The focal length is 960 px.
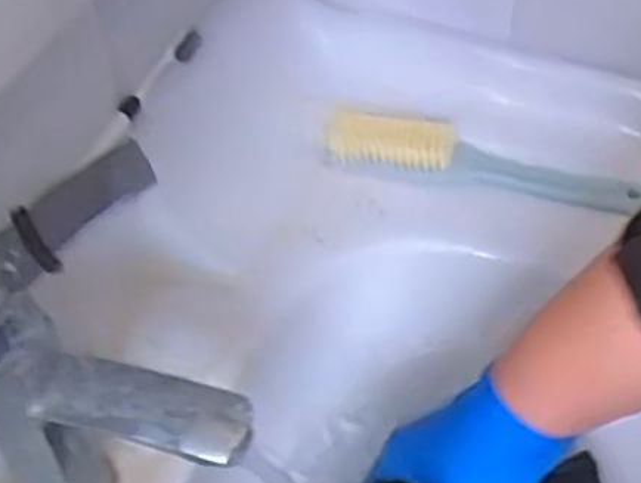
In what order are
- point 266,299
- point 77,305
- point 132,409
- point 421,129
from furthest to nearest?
point 421,129 → point 266,299 → point 77,305 → point 132,409

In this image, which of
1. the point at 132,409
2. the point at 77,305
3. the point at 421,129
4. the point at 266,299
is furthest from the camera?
the point at 421,129

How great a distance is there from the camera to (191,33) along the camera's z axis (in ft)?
2.29

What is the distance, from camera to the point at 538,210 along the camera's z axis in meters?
0.70

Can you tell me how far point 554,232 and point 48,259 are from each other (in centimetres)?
41.1

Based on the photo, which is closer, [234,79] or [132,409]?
[132,409]

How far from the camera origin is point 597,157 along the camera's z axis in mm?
706

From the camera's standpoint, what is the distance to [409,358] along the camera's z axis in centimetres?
67.6

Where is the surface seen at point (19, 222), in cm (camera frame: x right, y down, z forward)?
(-12.5, -0.8, 39.8)

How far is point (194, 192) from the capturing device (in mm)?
650

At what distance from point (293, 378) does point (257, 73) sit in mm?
224

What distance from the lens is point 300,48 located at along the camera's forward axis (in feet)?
2.36

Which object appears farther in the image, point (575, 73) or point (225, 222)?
point (575, 73)

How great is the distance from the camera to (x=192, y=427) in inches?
16.66

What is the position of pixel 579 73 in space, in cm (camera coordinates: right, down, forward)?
(19.4, -12.6, 72.4)

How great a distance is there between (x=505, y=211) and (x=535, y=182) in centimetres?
3.3

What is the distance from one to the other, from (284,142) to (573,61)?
0.23m

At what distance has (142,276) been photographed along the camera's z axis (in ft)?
2.02

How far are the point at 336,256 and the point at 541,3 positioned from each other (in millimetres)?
238

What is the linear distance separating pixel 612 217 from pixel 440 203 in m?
0.12

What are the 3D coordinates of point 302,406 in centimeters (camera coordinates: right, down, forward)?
(-1.3, 11.5, 66.1)

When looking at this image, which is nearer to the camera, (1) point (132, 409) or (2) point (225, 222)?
(1) point (132, 409)

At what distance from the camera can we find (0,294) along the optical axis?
1.274 feet
